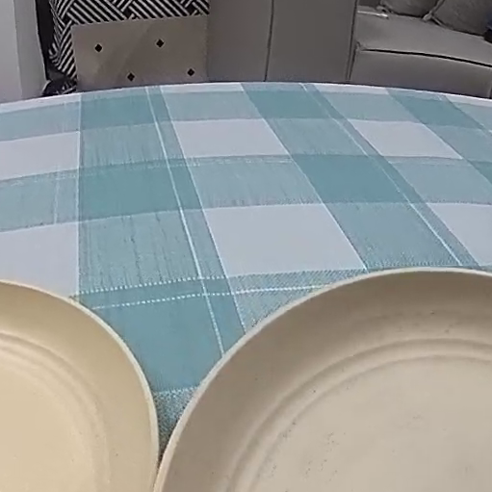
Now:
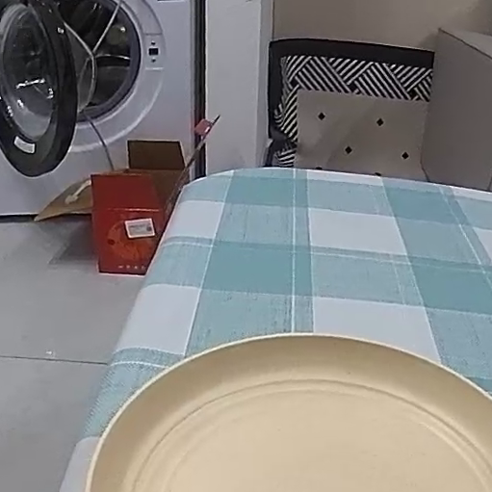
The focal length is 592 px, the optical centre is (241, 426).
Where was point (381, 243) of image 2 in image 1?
[54, 161]
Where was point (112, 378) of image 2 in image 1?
out of view
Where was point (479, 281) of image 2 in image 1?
[159, 177]
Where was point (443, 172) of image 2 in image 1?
[226, 81]
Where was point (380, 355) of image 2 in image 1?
out of view
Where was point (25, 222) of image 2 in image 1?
out of view
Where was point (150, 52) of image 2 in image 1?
out of view
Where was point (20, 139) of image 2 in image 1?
out of view
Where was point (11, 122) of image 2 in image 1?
out of view
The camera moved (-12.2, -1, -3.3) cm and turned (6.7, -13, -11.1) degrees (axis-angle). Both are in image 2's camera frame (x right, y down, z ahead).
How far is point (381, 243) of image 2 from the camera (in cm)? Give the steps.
Same point in image 1: (54, 161)
Lens distortion: too large to triangulate
Depth by eye: about 44.8 cm
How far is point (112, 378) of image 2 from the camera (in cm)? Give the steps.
Same point in image 1: out of view, so can't triangulate
Depth by eye: about 31.8 cm
